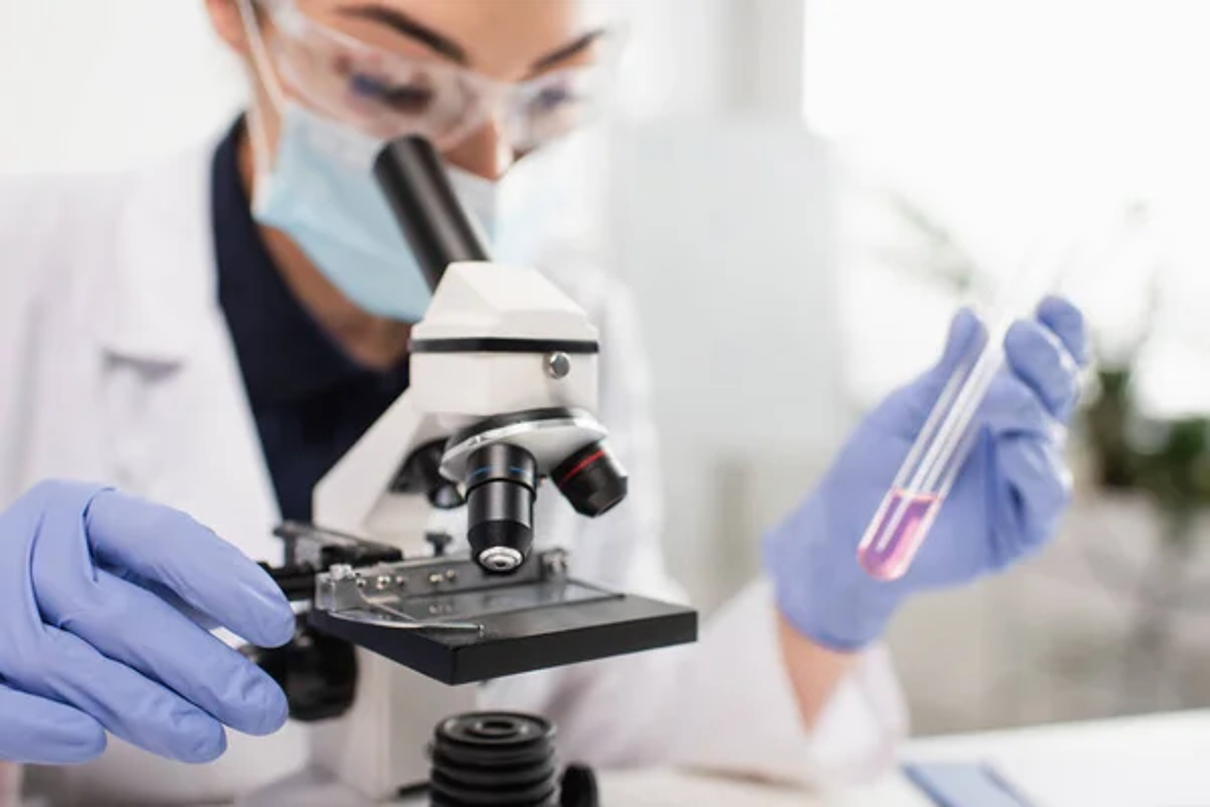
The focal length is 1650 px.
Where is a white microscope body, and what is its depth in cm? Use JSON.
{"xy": [448, 396], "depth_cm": 60.1}
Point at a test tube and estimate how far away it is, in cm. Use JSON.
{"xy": [946, 438], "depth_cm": 73.0}
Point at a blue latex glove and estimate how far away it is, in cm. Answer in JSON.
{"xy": [975, 505], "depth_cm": 77.3}
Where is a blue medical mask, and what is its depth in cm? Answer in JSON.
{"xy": [351, 212], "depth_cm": 81.8}
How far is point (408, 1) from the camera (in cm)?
75.3
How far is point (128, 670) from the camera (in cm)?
60.3
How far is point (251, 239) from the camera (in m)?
0.85
